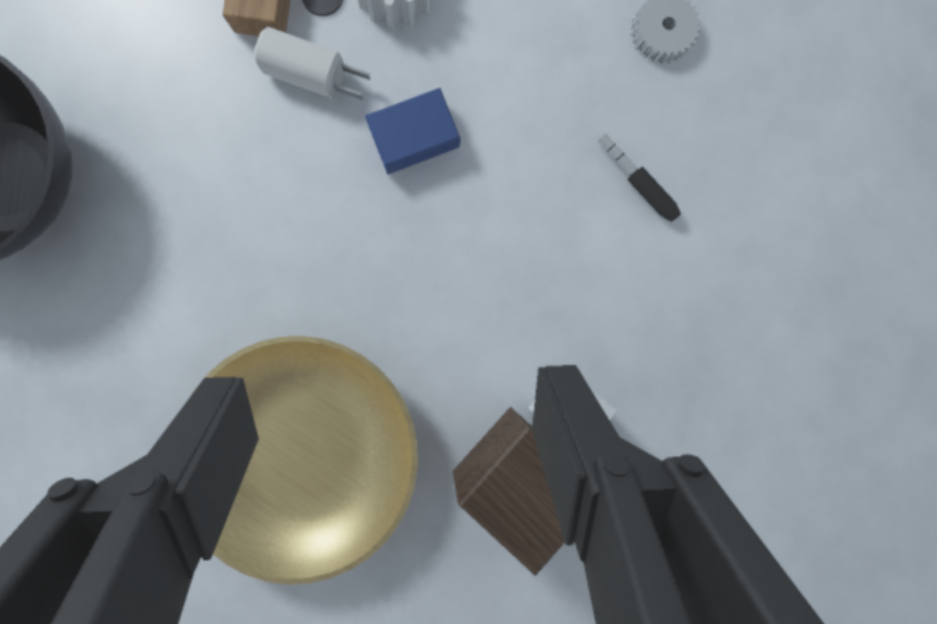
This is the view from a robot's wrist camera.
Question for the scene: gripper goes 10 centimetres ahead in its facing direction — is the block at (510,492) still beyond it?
No.
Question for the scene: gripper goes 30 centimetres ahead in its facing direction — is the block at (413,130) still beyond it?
No.
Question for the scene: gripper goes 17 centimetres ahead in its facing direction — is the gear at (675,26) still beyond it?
Yes.
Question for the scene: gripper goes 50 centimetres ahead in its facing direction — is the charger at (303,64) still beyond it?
No.
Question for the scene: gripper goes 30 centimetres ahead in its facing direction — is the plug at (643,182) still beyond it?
No.
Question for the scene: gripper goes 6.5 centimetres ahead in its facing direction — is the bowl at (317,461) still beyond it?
Yes.
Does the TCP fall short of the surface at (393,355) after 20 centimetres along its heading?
No.
